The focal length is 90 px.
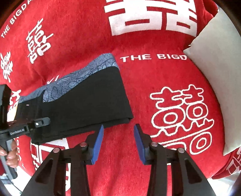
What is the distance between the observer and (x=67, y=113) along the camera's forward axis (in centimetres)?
17.6

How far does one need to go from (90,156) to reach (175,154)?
0.234 ft

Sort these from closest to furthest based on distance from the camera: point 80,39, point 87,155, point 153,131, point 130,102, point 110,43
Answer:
1. point 87,155
2. point 153,131
3. point 130,102
4. point 80,39
5. point 110,43

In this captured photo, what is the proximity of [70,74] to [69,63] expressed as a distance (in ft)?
0.365

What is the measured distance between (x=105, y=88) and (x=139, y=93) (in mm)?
83

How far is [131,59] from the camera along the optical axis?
26.6cm

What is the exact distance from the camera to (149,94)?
0.669 feet

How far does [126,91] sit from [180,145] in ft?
0.565

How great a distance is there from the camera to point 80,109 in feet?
0.565

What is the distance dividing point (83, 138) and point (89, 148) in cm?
13.5

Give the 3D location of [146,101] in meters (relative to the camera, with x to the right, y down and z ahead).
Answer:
(0.057, 0.007, 0.198)

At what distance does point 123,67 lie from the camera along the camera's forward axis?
0.257 meters

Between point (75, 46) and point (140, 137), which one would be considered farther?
point (75, 46)

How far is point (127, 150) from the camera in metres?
0.159

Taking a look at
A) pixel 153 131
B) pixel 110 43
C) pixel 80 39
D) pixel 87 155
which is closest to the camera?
pixel 87 155

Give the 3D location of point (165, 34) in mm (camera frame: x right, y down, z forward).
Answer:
(153, -220, 239)

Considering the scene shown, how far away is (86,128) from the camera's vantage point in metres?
0.168

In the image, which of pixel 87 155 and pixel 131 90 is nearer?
pixel 87 155

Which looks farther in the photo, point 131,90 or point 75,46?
point 75,46

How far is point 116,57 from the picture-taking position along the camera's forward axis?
281 millimetres

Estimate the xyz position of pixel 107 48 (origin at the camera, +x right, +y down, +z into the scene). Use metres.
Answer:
(-0.042, -0.168, 0.283)

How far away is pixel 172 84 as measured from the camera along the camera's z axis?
20.7cm

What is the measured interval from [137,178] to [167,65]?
29.3 centimetres
